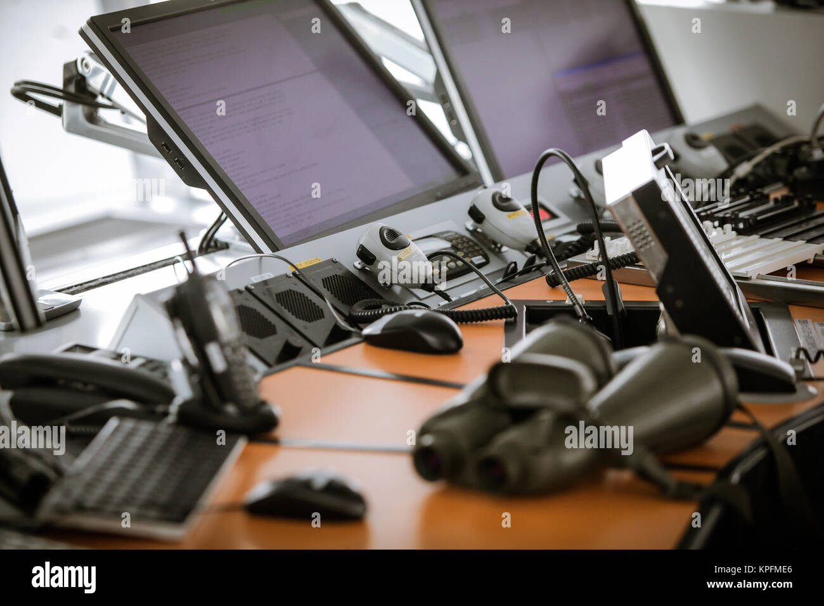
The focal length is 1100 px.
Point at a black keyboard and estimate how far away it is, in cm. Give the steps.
Location: (140, 474)
Opposite edges: (41, 504), (242, 441)
Apparent size = sqrt((242 - 41)^2 + (504 - 441)^2) = 211 px
Physical size ≈ 16.7 cm
Depth = focal length * physical size / apparent size = 1100 * 16.7 / 211 = 87.1 cm
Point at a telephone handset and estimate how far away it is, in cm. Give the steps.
Location: (215, 356)
Opposite edges: (180, 234), (241, 432)
Apparent size = sqrt((241 - 180)^2 + (432 - 234)^2) = 207 px
Physical size ≈ 17.9 cm
Depth = focal length * physical size / apparent size = 1100 * 17.9 / 207 = 95.1 cm
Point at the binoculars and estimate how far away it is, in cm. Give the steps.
Location: (573, 410)
Opposite edges: (412, 452), (734, 373)
Apparent size = sqrt((734 - 412)^2 + (452 - 373)^2) = 332 px
Physical size ≈ 26.3 cm
Depth = focal length * physical size / apparent size = 1100 * 26.3 / 332 = 87.1 cm
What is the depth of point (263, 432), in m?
0.987
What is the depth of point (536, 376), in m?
0.867
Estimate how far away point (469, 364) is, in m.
1.124
